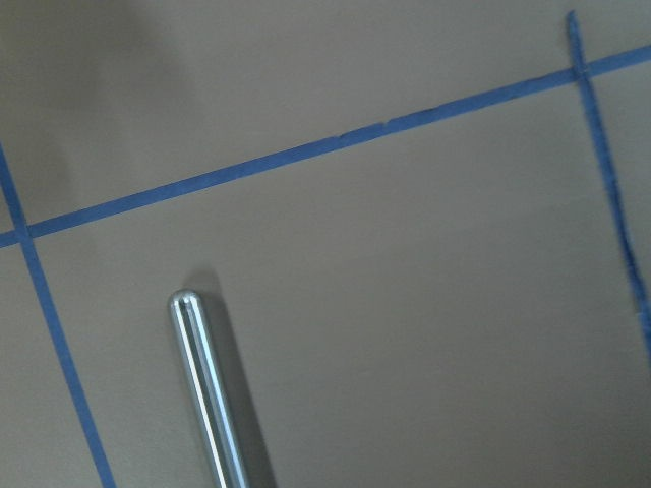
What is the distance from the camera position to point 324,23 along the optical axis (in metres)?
0.31

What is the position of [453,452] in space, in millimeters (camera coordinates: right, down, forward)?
(90, 145, 334)

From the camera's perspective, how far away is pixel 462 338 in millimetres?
327

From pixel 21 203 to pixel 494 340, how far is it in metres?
0.34

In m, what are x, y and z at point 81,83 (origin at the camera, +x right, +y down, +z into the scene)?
(-0.167, -0.112, 0.324)

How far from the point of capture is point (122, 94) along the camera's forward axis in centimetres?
32.3

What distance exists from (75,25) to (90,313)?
199 mm

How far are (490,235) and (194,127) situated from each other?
0.21 m

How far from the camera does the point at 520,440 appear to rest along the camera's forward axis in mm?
331

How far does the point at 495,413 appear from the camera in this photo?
1.083 feet

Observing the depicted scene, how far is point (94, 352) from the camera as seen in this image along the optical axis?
339mm

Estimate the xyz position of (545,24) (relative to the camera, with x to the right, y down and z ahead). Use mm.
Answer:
(143, -145, 308)

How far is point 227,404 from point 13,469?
178 millimetres

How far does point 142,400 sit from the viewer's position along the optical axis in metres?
0.34

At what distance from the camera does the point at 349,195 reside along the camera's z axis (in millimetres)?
322

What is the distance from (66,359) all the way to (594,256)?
37.6cm

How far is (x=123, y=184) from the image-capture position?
1.077ft

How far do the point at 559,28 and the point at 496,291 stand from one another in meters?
0.18
